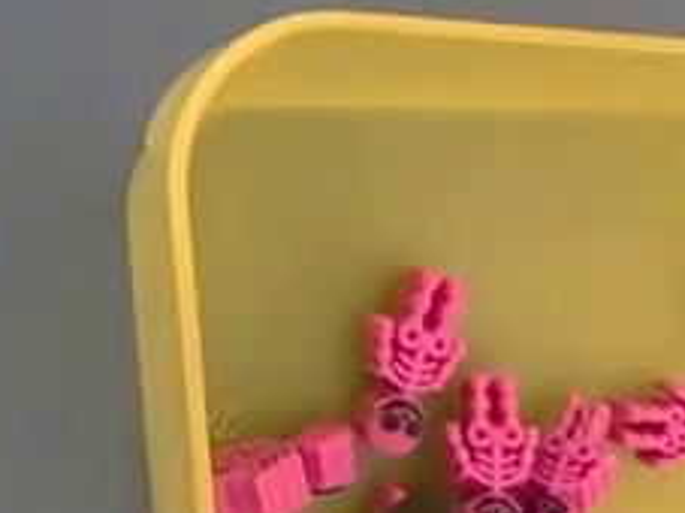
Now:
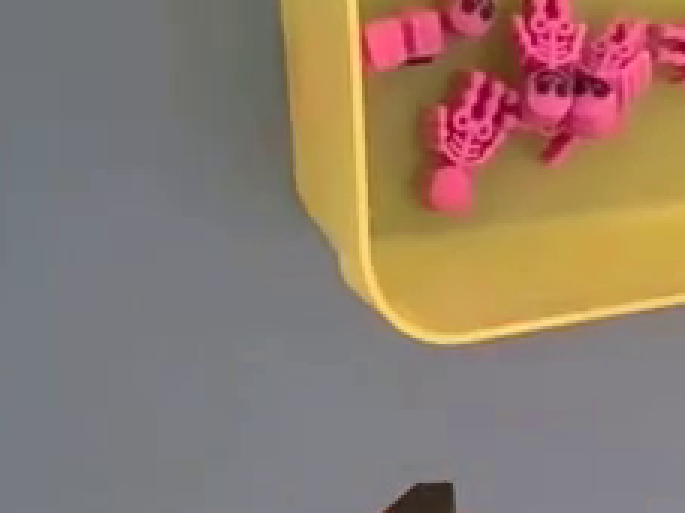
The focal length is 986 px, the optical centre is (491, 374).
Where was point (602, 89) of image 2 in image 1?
[558, 509]
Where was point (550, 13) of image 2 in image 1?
[493, 418]
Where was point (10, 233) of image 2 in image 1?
out of view
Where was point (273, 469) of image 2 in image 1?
out of view
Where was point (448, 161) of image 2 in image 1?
out of view
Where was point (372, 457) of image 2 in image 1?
out of view
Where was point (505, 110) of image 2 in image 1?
out of view
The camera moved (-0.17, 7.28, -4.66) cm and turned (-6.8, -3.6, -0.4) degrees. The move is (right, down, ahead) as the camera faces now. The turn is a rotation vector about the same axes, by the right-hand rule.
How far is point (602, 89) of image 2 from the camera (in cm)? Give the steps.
Same point in image 1: (558, 509)
Lens distortion: small
With the camera's turn undone = (558, 509) rotated by (6.8, 3.6, 0.4) degrees = (619, 392)
Parallax in y = 392 − 89 = 303 px
Pixels from centre = 392 − 374 = 18 px
Depth = (focal length × move down − pixels from centre × move ahead) ÷ parallax = (986 × 7.28 − 18 × (-4.66)) ÷ 303 = (7178.08 − (-83.88)) ÷ 303 = 7261.96 ÷ 303 = 24.0 cm
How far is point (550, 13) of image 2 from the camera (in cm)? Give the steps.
Same point in image 1: (493, 418)
Lens distortion: small
With the camera's turn undone = (493, 418) rotated by (6.8, 3.6, 0.4) degrees = (555, 301)
Parallax in y = 301 − 13 = 288 px
Pixels from centre = 301 − 374 = -73 px
Depth = (focal length × move down − pixels from centre × move ahead) ÷ parallax = (986 × 7.28 − (-73) × (-4.66)) ÷ 288 = (7178.08 − 340.18) ÷ 288 = 6837.9 ÷ 288 = 23.7 cm
